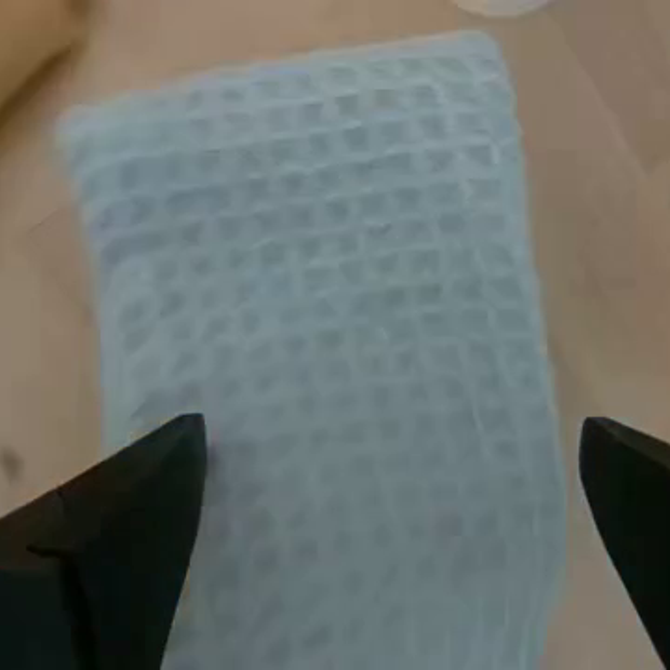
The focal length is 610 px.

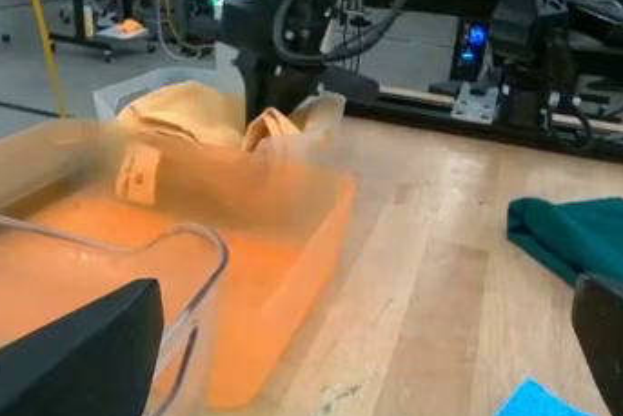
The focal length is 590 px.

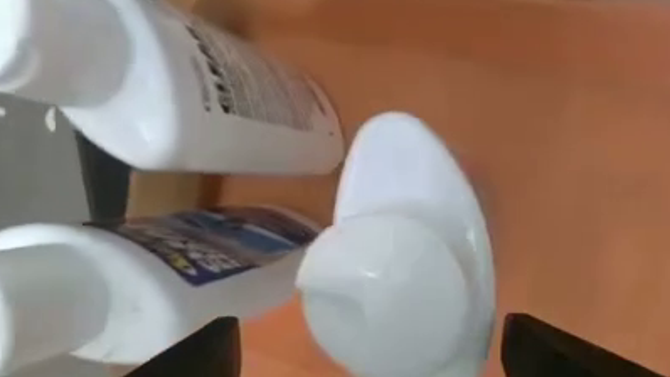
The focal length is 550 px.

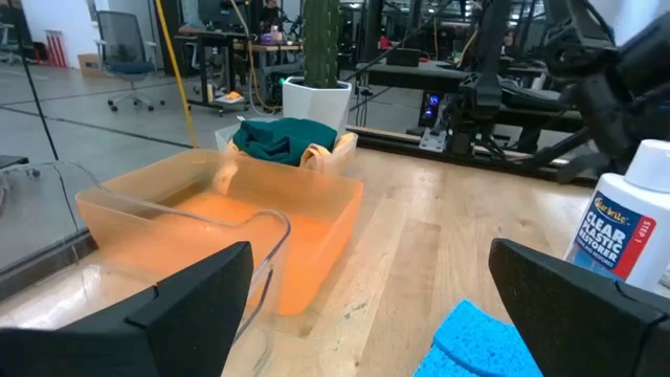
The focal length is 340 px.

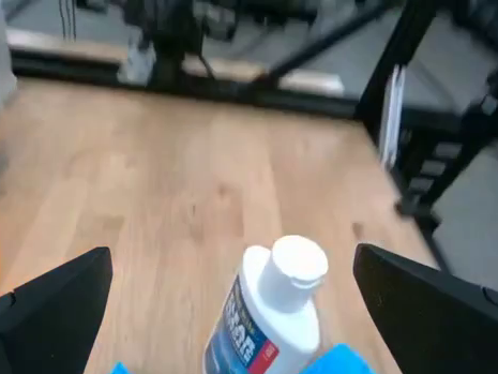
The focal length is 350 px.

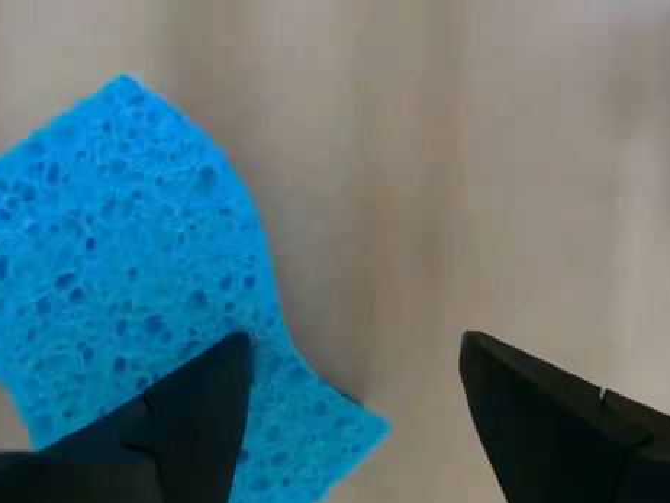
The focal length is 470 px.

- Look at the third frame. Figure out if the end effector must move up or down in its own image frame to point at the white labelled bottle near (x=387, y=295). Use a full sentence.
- The gripper, to aim squarely at the white labelled bottle near (x=387, y=295), must move in the image up.
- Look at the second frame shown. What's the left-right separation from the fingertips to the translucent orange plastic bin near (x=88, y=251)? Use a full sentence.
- Relative to the jaws, the side-to-side position of the translucent orange plastic bin near (x=88, y=251) is 0.115 m left.
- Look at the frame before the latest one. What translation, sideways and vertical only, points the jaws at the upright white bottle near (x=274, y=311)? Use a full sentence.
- You point straight at the upright white bottle near (x=274, y=311) after moving 0.028 m right and 0.058 m down.
